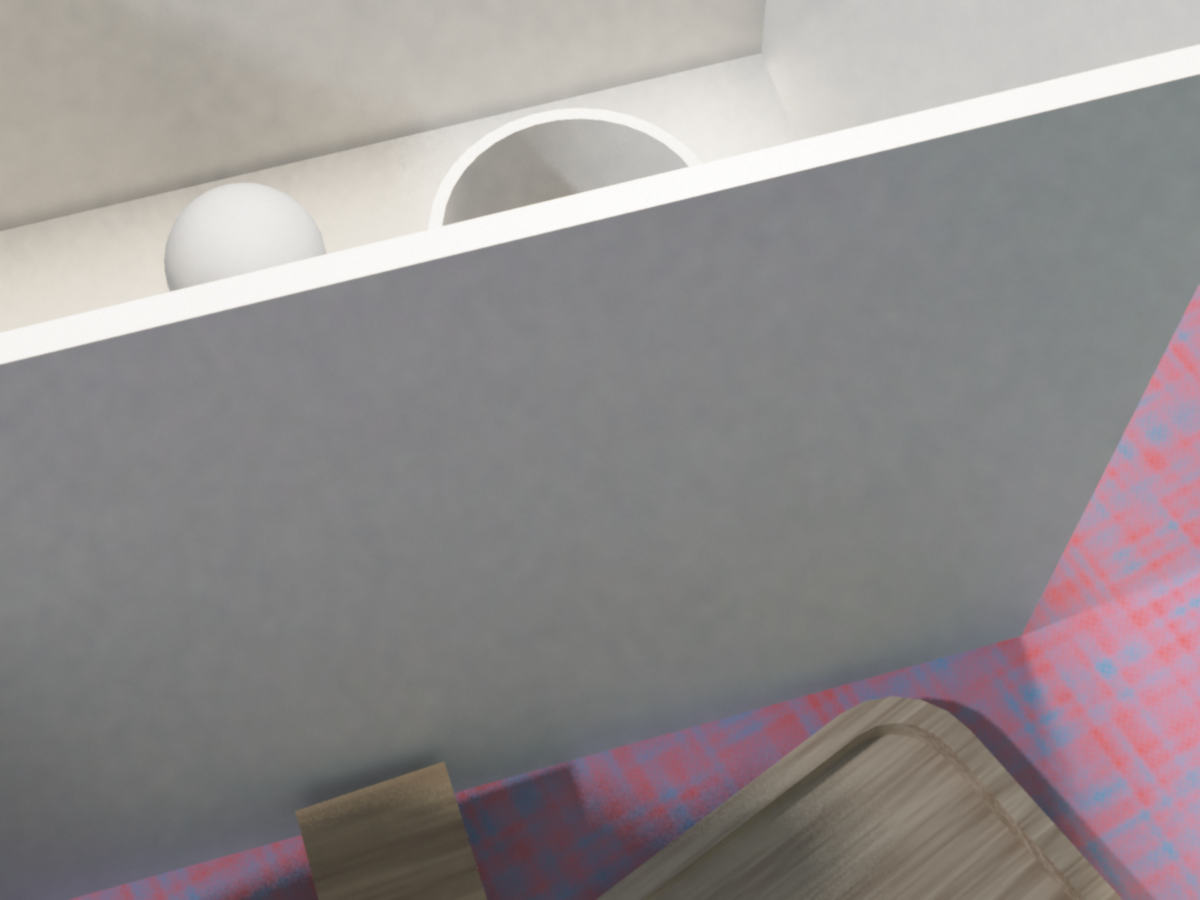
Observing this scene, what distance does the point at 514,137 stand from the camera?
1.370ft

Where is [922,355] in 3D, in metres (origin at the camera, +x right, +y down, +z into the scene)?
(0.054, -0.016, 0.295)

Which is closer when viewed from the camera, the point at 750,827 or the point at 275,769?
the point at 275,769

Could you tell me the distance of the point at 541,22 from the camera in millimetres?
489

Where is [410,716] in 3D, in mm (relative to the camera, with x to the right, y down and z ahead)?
(-40, 57, 373)

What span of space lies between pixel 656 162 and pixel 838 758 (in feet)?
0.49

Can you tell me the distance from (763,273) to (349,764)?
17.9 centimetres

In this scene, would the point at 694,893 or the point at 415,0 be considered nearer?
the point at 694,893

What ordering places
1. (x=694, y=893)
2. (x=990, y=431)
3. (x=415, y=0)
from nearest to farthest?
1. (x=990, y=431)
2. (x=694, y=893)
3. (x=415, y=0)

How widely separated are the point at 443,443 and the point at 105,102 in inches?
9.43

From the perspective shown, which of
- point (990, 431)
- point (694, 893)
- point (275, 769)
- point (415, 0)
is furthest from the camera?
point (415, 0)

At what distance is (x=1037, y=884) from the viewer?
408mm

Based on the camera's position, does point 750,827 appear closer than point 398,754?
No

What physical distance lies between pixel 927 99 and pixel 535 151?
0.310ft

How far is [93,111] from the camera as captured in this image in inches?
18.53

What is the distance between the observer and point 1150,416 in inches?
18.47

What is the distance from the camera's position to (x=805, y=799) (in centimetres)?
41.9

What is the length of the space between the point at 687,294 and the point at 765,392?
0.126 feet

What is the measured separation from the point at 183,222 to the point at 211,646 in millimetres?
173

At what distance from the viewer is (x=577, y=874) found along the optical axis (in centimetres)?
41.4

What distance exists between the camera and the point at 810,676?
0.42m

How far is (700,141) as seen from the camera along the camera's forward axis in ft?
1.68

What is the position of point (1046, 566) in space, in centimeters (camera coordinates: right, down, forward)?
(10.2, 2.7, 40.1)
